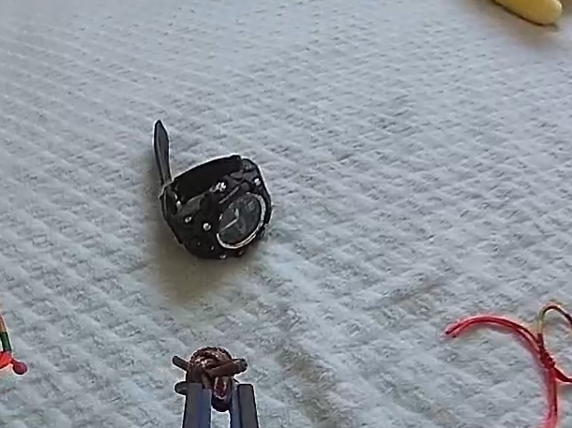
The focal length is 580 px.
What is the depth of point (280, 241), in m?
0.37
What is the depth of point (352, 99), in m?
0.46
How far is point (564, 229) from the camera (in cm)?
36.1
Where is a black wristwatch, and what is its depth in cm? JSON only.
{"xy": [214, 206], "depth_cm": 33.7}
